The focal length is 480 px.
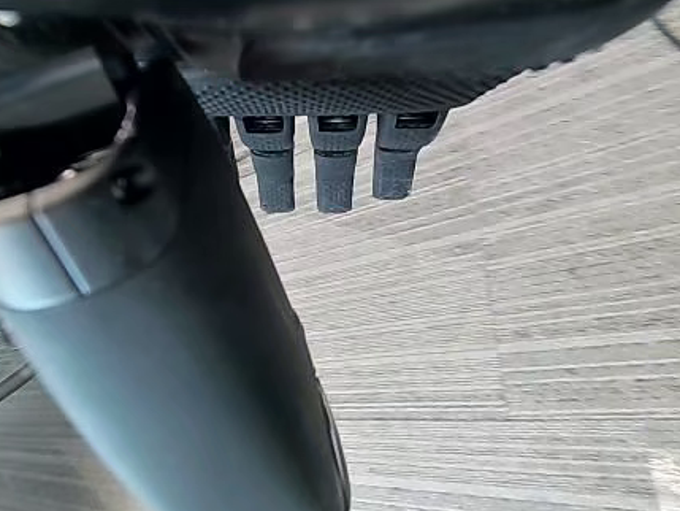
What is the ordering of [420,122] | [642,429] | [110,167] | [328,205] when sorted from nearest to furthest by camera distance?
[110,167], [420,122], [328,205], [642,429]

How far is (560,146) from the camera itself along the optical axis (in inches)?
24.50

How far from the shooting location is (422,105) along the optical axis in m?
0.096

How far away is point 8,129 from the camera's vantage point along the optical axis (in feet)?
0.153

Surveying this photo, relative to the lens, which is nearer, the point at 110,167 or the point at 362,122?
the point at 110,167

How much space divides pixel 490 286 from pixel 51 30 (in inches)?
25.36

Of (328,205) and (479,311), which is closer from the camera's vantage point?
(328,205)

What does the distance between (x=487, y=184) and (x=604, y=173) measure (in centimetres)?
13.5

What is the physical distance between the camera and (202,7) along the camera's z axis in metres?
0.044

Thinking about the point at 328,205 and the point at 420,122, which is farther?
the point at 328,205

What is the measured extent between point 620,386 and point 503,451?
0.156 metres

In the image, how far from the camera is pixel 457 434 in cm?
64.7

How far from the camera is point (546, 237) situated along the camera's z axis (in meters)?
0.618

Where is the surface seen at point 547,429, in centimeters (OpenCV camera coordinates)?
(24.3, 20.5, 59.1)

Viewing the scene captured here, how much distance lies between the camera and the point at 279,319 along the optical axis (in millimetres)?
61

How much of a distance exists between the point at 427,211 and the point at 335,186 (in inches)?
21.72

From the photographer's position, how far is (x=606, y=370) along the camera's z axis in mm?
566

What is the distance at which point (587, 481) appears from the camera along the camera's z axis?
56.4cm

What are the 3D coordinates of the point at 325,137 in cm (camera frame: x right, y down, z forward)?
(-0.4, -3.4, 13.8)

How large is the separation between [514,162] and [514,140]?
0.031 meters

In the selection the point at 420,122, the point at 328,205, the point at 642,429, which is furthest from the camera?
the point at 642,429

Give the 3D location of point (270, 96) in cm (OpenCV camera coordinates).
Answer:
(-1.3, -3.0, 8.7)

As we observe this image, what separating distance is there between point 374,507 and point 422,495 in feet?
0.254
